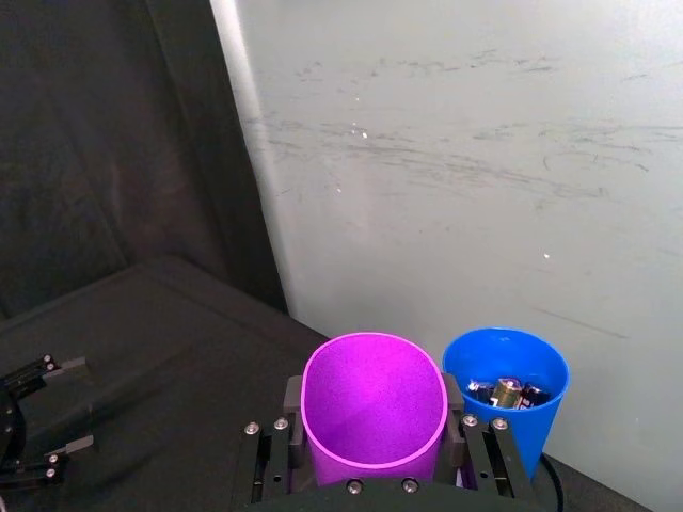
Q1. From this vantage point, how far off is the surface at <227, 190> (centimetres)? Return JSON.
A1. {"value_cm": 88.6}

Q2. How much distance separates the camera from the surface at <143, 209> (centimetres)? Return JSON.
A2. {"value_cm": 78.5}

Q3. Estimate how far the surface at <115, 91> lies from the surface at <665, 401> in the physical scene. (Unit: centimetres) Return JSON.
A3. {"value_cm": 92.4}

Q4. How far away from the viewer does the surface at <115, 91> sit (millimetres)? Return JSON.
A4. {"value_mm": 694}

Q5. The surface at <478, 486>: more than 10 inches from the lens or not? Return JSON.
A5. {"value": false}

